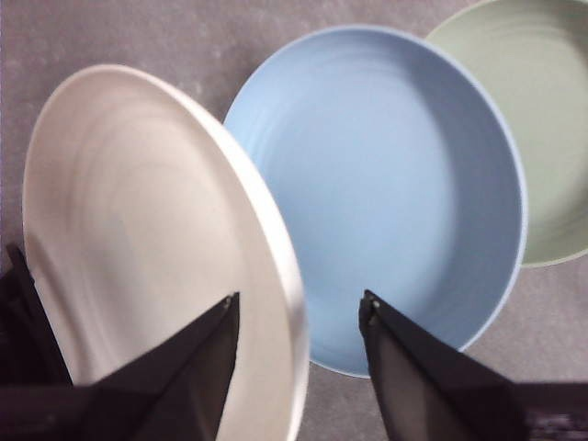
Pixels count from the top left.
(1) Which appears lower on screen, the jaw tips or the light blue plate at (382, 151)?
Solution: the jaw tips
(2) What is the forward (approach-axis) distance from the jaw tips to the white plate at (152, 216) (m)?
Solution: 0.080 meters
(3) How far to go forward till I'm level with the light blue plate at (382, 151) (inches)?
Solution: 5.3 inches
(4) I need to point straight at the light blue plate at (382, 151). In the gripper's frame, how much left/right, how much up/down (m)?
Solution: 0.049 meters to the right, then 0.024 meters up
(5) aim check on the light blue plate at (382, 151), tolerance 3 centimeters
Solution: no
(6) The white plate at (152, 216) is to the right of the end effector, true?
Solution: no
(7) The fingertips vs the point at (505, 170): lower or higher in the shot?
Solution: lower
